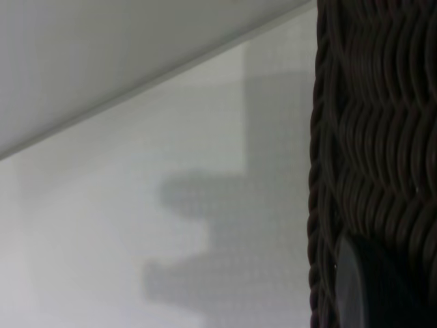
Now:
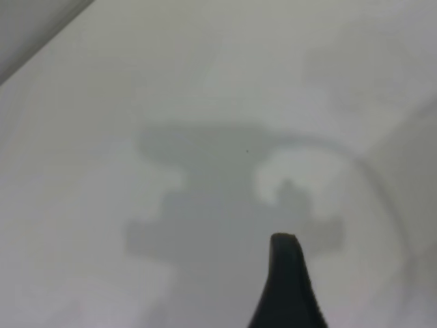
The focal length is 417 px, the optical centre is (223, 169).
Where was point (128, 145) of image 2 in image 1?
[190, 204]
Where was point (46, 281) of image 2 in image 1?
[71, 317]
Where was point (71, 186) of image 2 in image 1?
[125, 228]
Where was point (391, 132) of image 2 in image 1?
out of view
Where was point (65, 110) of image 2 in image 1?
[142, 155]
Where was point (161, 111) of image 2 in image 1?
[231, 179]
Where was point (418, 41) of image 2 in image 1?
out of view
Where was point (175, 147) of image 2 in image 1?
[235, 218]
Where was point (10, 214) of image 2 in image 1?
[59, 239]
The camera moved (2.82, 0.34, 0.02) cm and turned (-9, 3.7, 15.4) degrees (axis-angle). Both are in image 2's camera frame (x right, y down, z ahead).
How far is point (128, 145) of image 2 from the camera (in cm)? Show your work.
In image 1: (190, 204)
Lens distortion: small
Without the rotation = (190, 204) rotated by (9, -3.7, -15.4) degrees = (165, 150)
Shift in x = 165 - 128 = 37 px
Pixels from centre = 165 - 223 = -58 px
Depth = (focal length · move right - pixels from centre · move ahead) / shift = (417 · 2.82 - (-58) · 0.02) / 37 = (1175.94 - (-1.16)) / 37 = 1177.1 / 37 = 31.8 cm
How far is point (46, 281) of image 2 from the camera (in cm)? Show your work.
In image 1: (71, 317)
Lens distortion: small
Without the rotation = (71, 317) rotated by (9, -3.7, -15.4) degrees = (84, 287)
Shift in x = 84 - 46 = 38 px
Pixels from centre = 84 - 223 = -139 px
Depth = (focal length · move right - pixels from centre · move ahead) / shift = (417 · 2.82 - (-139) · 0.02) / 38 = (1175.94 - (-2.78)) / 38 = 1178.72 / 38 = 31.0 cm
